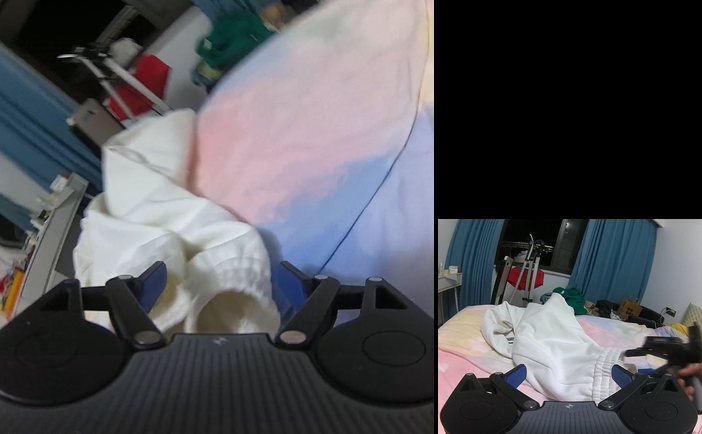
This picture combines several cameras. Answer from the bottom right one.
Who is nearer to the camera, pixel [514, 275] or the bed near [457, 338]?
the bed near [457, 338]
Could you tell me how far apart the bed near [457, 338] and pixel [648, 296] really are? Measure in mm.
2433 millimeters
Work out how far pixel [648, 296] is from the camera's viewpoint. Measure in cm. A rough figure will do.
194 centimeters
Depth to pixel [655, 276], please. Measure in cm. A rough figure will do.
179 centimeters
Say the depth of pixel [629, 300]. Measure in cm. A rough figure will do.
182 centimeters
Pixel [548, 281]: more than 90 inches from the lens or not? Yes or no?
no
